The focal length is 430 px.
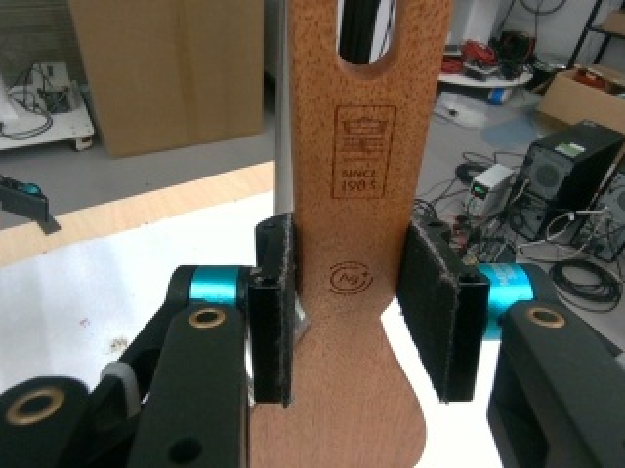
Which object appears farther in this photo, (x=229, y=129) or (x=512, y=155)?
(x=512, y=155)

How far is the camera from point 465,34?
2.771 m

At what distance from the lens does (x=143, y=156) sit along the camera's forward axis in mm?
1907

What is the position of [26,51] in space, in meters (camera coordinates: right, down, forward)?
(-1.408, -0.899, 2.042)

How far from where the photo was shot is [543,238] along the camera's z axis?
5.345 ft

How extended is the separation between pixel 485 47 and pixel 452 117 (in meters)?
0.607

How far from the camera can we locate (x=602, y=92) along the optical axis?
2.144 metres

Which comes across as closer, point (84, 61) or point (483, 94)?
point (84, 61)

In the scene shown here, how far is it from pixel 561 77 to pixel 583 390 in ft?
9.096

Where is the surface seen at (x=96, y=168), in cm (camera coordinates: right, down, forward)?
(-93.1, -28.2, 180.4)

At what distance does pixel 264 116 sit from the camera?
7.520 feet

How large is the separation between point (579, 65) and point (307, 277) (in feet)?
11.107

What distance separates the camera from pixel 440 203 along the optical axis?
1.818m

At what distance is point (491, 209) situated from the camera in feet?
5.595

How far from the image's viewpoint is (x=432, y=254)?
8.3cm

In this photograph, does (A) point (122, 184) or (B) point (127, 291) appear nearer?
(B) point (127, 291)

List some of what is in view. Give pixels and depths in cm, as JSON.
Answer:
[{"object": "slotted handle", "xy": [350, 195], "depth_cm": 8.8}]

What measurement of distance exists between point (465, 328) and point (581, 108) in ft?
8.745
